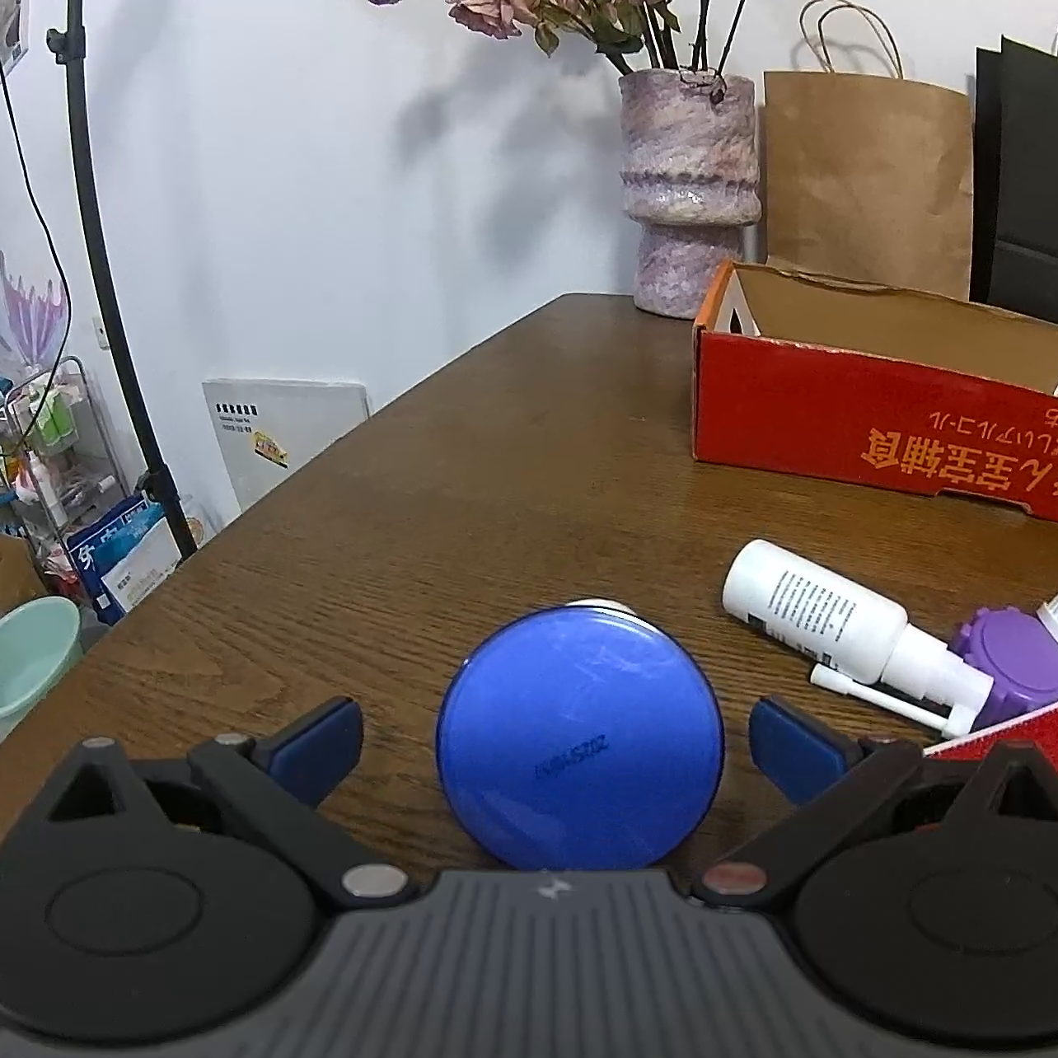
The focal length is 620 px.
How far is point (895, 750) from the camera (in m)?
0.089
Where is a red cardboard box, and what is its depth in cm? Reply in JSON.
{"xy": [814, 377], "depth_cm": 25.9}
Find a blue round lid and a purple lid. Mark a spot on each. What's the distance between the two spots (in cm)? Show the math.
Blue round lid: at (581, 734), depth ≈ 12.7 cm
Purple lid: at (1006, 645), depth ≈ 16.6 cm
Gap across the image ≈ 14.7 cm
Depth gap = 16.6 - 12.7 = 3.9 cm
Distance = √(gap across the image² + depth gap²) = √(14.7² + 3.9²) = 15.2 cm
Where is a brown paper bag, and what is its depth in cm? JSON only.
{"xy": [869, 161], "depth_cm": 42.2}
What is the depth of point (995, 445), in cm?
24.2
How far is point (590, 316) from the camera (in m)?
0.550
